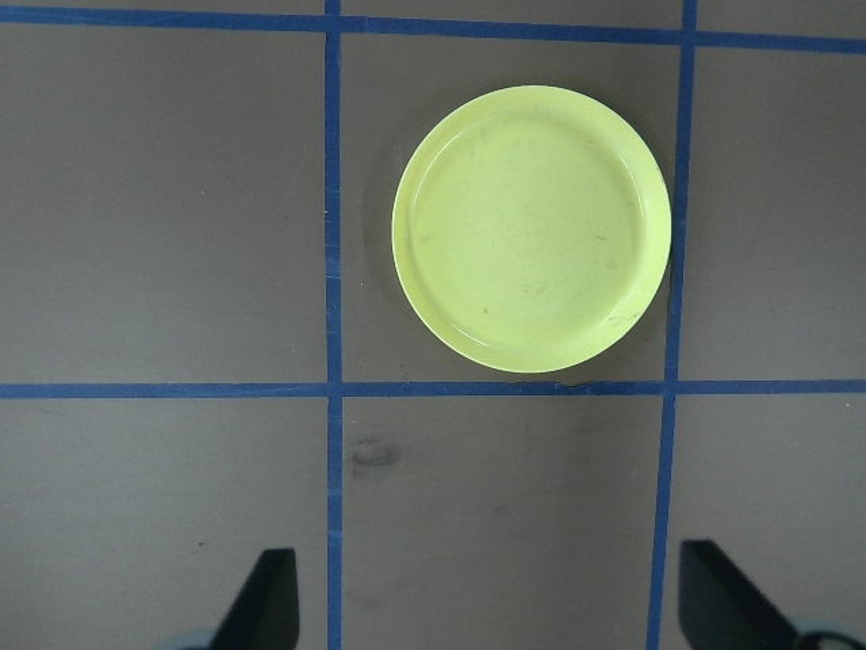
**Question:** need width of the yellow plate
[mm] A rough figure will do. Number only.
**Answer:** 187

